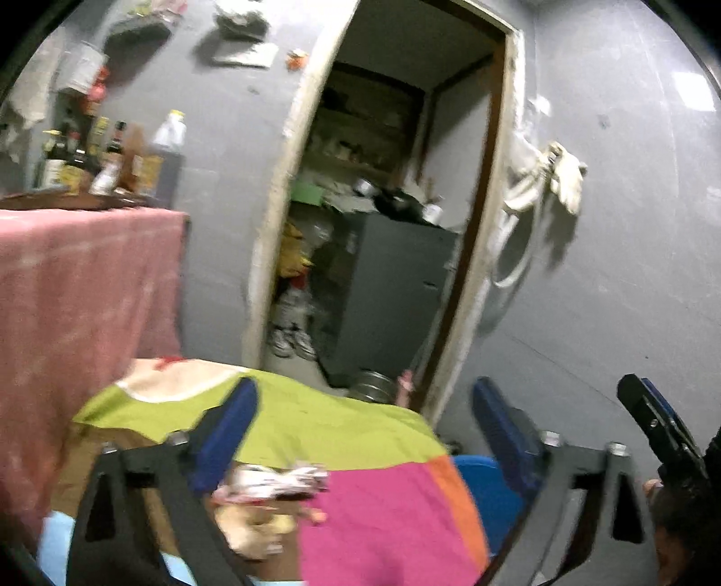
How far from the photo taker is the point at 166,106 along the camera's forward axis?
469 mm

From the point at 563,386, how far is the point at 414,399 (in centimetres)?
65.6

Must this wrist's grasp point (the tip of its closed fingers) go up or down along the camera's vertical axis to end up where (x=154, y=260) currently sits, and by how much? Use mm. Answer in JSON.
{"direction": "up", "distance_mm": 119}

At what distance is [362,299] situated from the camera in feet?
3.93

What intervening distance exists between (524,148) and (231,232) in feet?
3.11

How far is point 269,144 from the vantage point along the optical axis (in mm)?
609

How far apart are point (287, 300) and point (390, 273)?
2.380 ft

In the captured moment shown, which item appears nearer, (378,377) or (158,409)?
(158,409)

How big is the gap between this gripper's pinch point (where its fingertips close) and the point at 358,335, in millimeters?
1118

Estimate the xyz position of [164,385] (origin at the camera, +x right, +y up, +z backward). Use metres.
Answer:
(-0.269, -0.111, -0.295)

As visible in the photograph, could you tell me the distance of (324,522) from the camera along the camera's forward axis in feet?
0.67

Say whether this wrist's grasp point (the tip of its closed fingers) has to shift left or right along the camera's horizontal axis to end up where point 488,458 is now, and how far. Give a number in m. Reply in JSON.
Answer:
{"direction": "right", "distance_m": 0.261}

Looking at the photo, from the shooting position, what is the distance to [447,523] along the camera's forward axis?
218mm

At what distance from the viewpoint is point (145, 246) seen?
14.59 inches

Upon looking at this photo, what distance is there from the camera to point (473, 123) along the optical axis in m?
1.21

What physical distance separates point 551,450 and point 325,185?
202.8 centimetres

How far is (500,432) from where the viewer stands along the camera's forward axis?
0.258 feet

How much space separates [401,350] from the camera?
1.33 m

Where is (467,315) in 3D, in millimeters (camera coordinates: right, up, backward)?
(380, -41, -946)

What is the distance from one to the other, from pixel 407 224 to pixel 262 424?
103.2 centimetres

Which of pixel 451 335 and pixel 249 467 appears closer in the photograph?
pixel 249 467

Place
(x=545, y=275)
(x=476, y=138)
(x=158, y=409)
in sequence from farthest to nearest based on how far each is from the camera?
(x=476, y=138) > (x=545, y=275) > (x=158, y=409)

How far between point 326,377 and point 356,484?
1104mm

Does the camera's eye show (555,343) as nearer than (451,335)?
Yes

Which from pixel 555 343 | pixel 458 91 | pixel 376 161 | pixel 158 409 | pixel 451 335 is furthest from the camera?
pixel 376 161

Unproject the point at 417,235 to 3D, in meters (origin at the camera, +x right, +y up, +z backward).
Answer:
(0.248, 0.304, -1.193)

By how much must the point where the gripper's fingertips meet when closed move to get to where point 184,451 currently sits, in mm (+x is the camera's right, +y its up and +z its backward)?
(-52, -9, 69)
